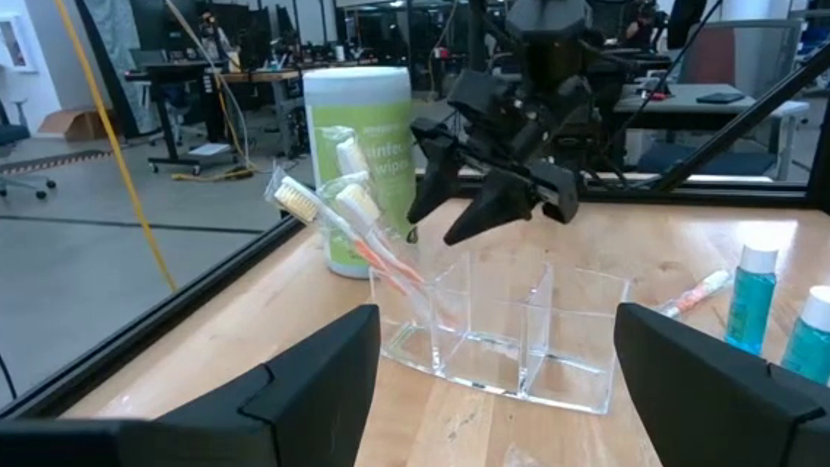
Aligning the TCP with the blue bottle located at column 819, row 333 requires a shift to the right.
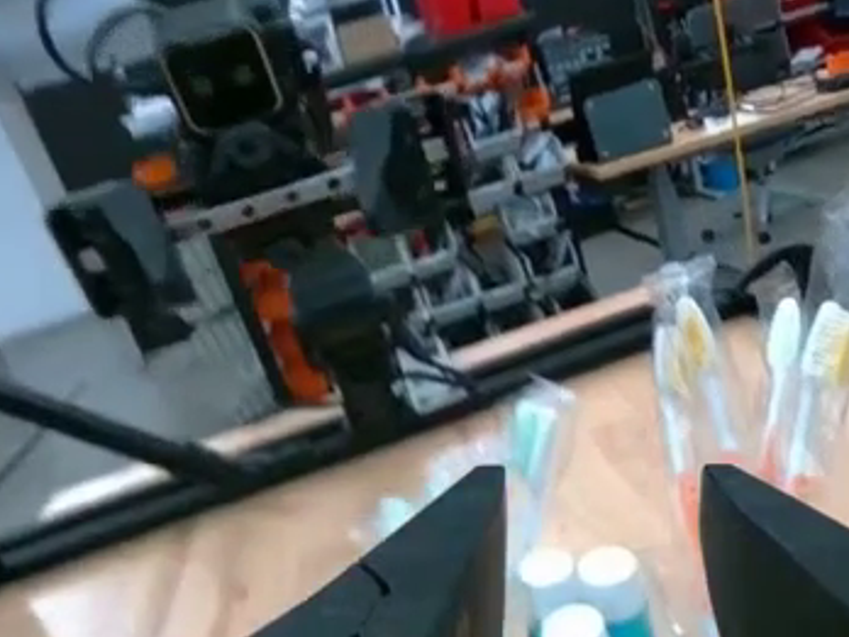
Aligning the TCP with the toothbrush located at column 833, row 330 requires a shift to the right.
